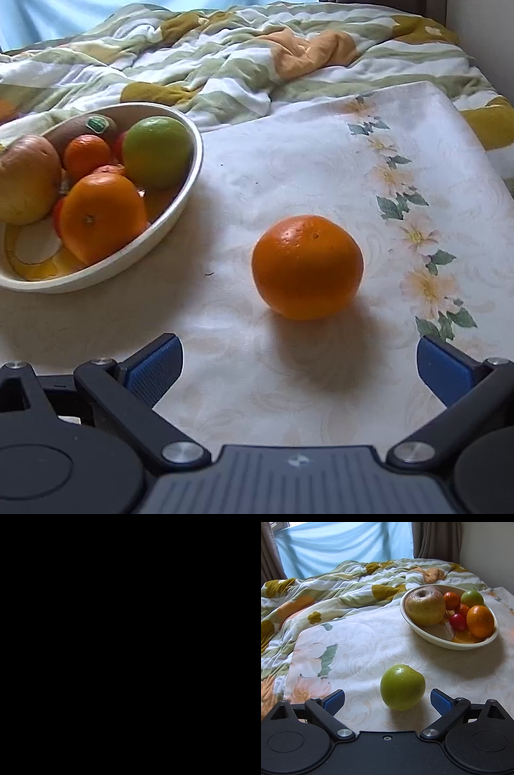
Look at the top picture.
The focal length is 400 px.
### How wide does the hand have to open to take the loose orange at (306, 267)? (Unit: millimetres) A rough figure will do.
57

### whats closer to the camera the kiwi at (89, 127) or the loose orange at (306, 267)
loose orange

